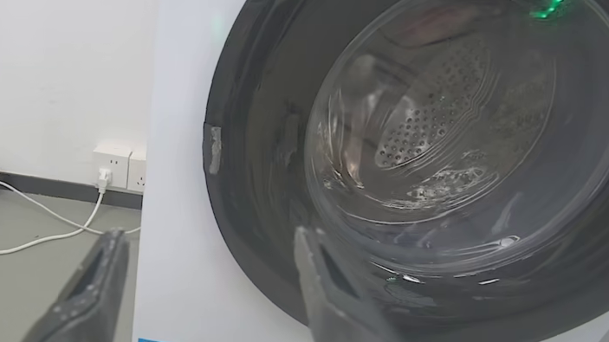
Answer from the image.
How far from the camera would you say point (x=595, y=38) is?
Answer: Point (x=595, y=38) has a depth from the camera of 16.8 in.
For this image, determine the depth of point (x=226, y=170).
Answer: Along the camera's viewing axis, point (x=226, y=170) is 16.1 in out.
Of point (x=446, y=213) and point (x=226, y=190), which has the smaller depth?
Answer: In the comparison between point (x=446, y=213) and point (x=226, y=190), the closer to the camera is point (x=226, y=190).
i need the depth for point (x=389, y=129)
Answer: The distance from the camera to point (x=389, y=129) is 18.9 in.
Not the pixel distance, the real one: how far is point (x=480, y=98) from point (x=446, y=213)?
Answer: The direct distance between point (x=480, y=98) and point (x=446, y=213) works out to 5.3 in.
Is point (x=158, y=226) in excess of 40 in from the lens?
Answer: no
How far off is point (x=480, y=98) from whoever took this picture?
Answer: Point (x=480, y=98) appears at a camera distance of 18.7 in.
